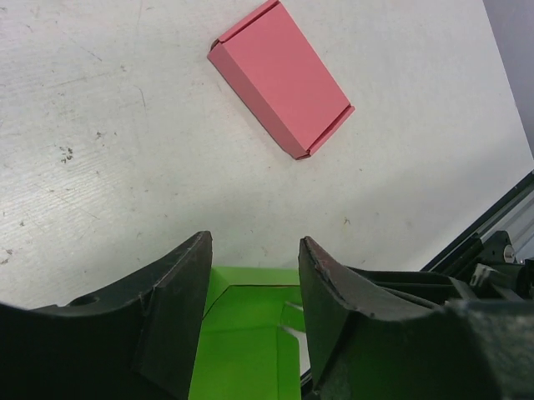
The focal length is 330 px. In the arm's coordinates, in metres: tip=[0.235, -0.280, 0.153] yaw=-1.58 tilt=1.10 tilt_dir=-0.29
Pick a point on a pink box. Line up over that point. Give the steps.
Pink box: at (265, 58)
Going straight down, the gripper lands at: (180, 243)
Error right in the picture ≈ 0.060 m
Error up in the picture ≈ 0.163 m
Picture right, in the arm's axes = (cos(yaw), sin(yaw)) = (cos(-1.58), sin(-1.58)) = (-0.009, -1.000)
Picture up, in the arm's axes = (-sin(yaw), cos(yaw)) = (1.000, -0.009)
Move = error right × picture right + error up × picture up = 0.060 × (-0.009, -1.000) + 0.163 × (1.000, -0.009) = (0.162, -0.061) m
Target = tip + move = (0.235, -0.280) + (0.162, -0.061) = (0.397, -0.341) m
Length of the move = √(0.162² + (-0.061)²) = 0.173 m
Lined up already (within 0.02 m)? 0.173 ≥ 0.02, so no
